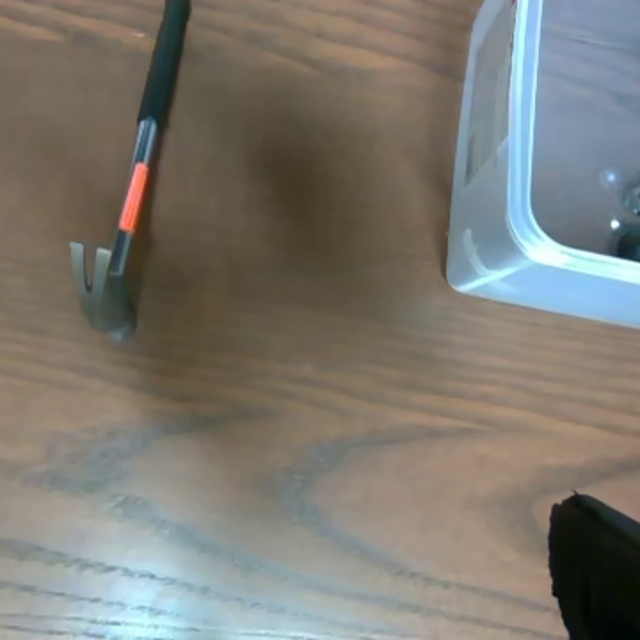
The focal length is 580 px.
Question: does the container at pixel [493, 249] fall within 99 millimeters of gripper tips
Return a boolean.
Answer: False

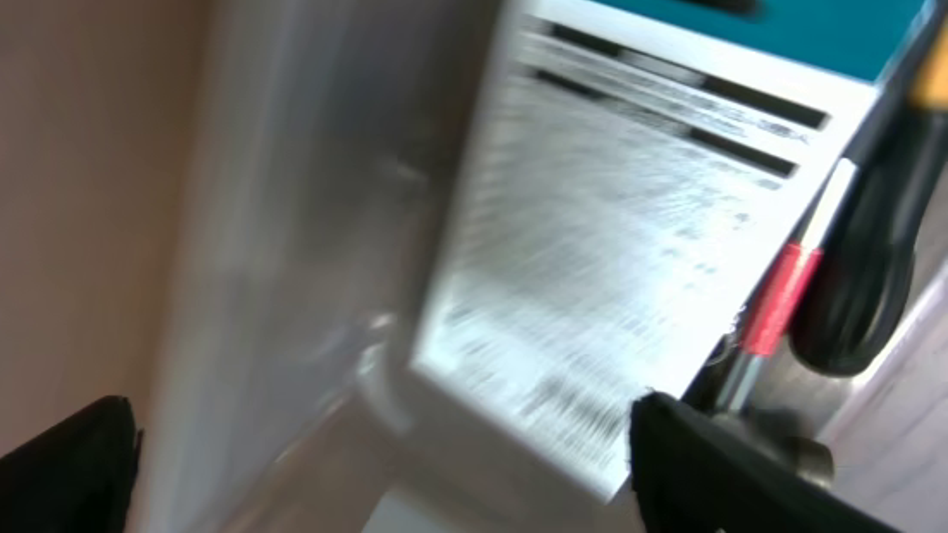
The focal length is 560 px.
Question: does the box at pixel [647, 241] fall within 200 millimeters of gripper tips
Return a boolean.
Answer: True

